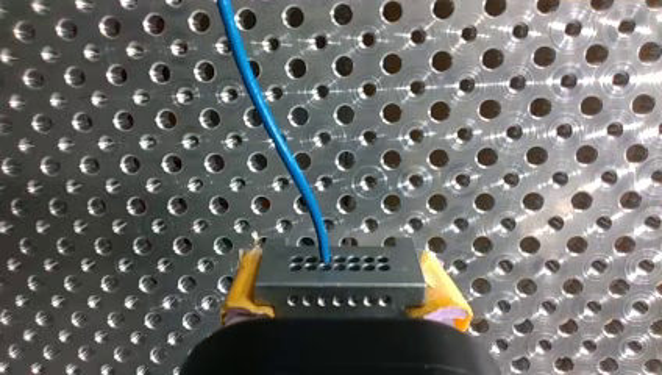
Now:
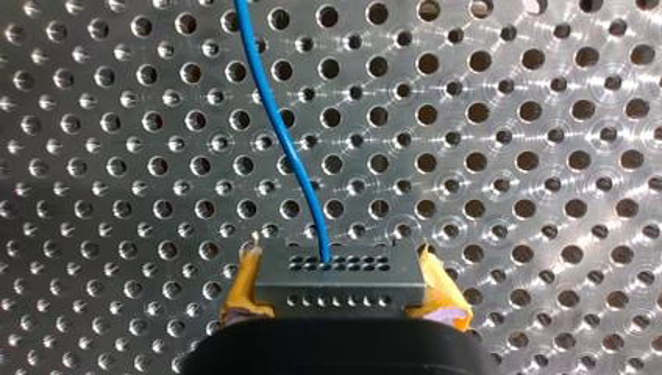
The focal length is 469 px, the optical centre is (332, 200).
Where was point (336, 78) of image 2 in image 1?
[303, 78]
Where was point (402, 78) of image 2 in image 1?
[366, 77]
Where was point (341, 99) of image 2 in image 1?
[308, 98]
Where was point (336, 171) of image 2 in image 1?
[305, 168]
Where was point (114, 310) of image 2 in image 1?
[92, 304]
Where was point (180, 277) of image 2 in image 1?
[158, 271]
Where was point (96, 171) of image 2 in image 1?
[69, 169]
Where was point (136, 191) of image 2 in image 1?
[110, 189]
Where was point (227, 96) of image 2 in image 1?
[196, 95]
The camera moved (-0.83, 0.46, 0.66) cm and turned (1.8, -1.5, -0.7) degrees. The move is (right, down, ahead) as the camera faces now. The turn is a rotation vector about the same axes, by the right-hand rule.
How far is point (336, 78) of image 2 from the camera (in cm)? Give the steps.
Match in image 1: (303, 78)
Lens distortion: small
With the camera's turn undone = (303, 78) rotated by (-1.8, 1.5, 0.7) degrees = (317, 93)
Shift in x = 317 − 336 = -19 px
Pixels from centre = 317 − 332 = -15 px
Depth = (focal length × move right − pixels from centre × move ahead) / shift = (469 × (-0.83) − (-15) × 0.66) / (-19) = (-389.27 − (-9.9)) / (-19) = -379.37 / (-19) = 20.0 cm
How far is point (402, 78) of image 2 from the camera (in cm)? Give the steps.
Match in image 1: (366, 77)
Lens distortion: small
With the camera's turn undone = (366, 77) rotated by (-1.8, 1.5, 0.7) degrees = (379, 93)
Shift in x = 379 − 402 = -23 px
Pixels from centre = 379 − 332 = 47 px
Depth = (focal length × move right − pixels from centre × move ahead) / shift = (469 × (-0.83) − 47 × 0.66) / (-23) = (-389.27 − 31.02) / (-23) = -420.29 / (-23) = 18.3 cm
